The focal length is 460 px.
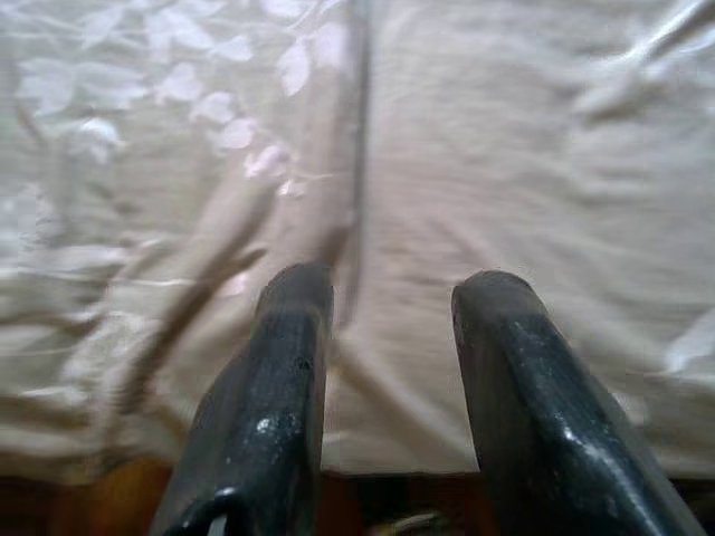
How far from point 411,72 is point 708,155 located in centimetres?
20.2

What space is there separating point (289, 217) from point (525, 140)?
15.8cm

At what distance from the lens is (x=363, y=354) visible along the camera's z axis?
0.25m

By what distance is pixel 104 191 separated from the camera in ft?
0.84

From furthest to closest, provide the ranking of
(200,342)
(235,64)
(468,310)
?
(235,64), (200,342), (468,310)

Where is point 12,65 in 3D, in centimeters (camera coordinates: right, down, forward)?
(-20.8, -12.2, 27.0)

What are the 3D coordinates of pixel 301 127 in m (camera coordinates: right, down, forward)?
(-0.034, -0.082, 0.263)

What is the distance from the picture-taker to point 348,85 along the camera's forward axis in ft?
0.90

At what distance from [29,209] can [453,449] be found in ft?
0.92

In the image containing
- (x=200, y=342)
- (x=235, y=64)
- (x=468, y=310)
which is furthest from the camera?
(x=235, y=64)

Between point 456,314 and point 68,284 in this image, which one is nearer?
point 456,314

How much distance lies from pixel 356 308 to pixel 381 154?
96 mm

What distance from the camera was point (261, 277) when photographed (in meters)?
0.24

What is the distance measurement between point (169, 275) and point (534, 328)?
21.7 cm

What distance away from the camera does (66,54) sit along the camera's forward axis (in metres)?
0.27

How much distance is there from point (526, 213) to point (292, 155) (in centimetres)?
14.6

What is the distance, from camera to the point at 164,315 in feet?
0.79

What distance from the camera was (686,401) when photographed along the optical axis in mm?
260

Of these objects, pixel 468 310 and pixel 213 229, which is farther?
pixel 213 229

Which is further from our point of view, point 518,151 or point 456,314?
point 518,151

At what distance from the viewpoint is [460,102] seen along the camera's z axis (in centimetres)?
28.7

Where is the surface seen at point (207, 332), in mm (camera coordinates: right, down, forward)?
(-82, 35, 242)

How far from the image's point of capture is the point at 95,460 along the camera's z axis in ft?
0.86
